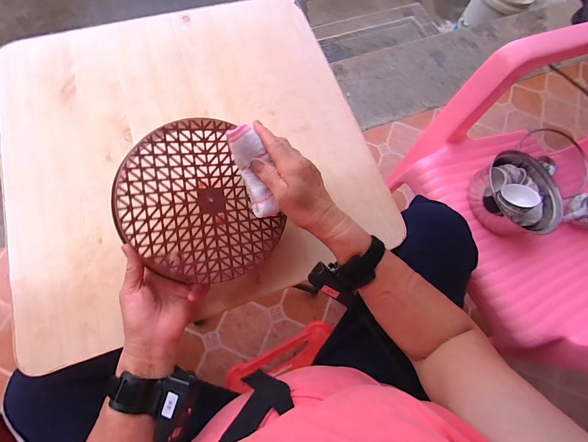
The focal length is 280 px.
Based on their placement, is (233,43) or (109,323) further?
(233,43)

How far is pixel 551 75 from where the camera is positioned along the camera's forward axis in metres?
1.140

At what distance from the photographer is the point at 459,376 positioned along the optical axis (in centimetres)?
27.9

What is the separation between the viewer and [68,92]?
504 millimetres

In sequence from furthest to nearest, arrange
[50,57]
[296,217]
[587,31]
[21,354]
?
[50,57] > [587,31] > [21,354] > [296,217]

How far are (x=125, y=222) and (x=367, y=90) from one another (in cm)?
105.4

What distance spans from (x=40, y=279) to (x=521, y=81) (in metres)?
1.759

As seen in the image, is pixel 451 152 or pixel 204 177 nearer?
pixel 204 177

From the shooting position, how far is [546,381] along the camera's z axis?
93.3 centimetres

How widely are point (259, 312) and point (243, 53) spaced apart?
0.687m

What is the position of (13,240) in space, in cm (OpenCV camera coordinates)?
(-41.9, 2.9, 42.6)

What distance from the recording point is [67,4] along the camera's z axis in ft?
5.269

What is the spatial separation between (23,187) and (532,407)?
694mm

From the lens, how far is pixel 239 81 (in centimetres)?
52.9

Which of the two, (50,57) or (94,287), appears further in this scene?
(50,57)

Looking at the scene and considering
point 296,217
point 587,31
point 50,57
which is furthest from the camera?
point 50,57

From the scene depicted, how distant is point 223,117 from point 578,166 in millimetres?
746

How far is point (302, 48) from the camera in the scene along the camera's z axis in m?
0.556

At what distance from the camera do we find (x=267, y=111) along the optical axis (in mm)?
512

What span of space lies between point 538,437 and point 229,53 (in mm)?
661

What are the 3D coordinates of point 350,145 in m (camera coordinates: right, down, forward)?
(0.102, -0.136, 0.512)

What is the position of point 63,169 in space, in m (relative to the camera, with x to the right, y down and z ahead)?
(-0.375, -0.084, 0.464)

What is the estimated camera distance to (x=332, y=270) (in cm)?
38.5
